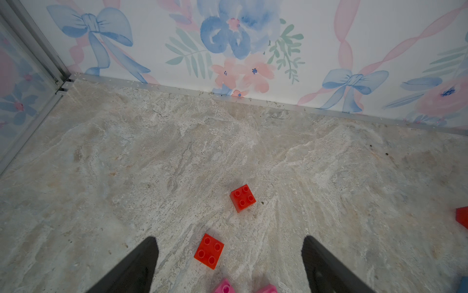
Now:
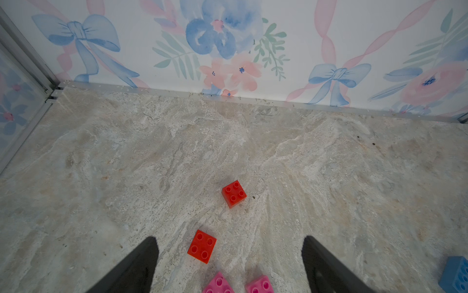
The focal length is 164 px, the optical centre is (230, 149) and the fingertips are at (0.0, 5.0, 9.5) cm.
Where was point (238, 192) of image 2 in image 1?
[247, 197]
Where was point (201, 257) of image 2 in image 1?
[208, 262]
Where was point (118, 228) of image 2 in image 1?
[124, 226]
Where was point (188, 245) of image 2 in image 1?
[195, 249]
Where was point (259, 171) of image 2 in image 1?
[269, 176]
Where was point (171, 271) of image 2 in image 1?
[176, 274]
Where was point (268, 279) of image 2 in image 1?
[275, 290]
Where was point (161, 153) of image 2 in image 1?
[169, 152]
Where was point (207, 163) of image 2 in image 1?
[215, 165]
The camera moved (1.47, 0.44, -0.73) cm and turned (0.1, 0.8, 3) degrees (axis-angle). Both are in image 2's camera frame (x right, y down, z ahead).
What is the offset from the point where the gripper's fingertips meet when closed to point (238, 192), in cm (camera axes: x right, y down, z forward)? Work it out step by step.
Same point in image 1: (247, 197)
Lens distortion: small
Without the rotation = (247, 197) rotated by (-0.1, -0.8, -3) degrees = (247, 196)
Disparity in x = 247 - 238 = 9 px, too small to triangulate
Depth ~ 27.6 cm
Right of the camera ~ 1.3 cm
Down from the camera ~ 6.9 cm
From the fingertips = (right, down, depth) - fingertips = (1.3, 6.9, 27.6) - (0.0, 5.0, 9.5) = (1.3, 1.9, 18.1) cm
Between the fingers? no
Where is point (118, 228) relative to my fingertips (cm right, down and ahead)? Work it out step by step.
Same point in image 1: (124, 226)
Lens distortion: small
Without the rotation = (124, 226) rotated by (-0.1, -0.8, -3) degrees = (125, 233)
Disparity in x = 125 - 118 = 7 px, too small to triangulate
Depth ~ 24.7 cm
Right of the camera ~ -16.9 cm
Down from the camera ~ 11.1 cm
From the fingertips = (right, down, depth) - fingertips = (-16.9, 11.1, 24.7) - (0.0, 5.0, 9.5) = (-16.9, 6.1, 15.2) cm
Between the fingers? no
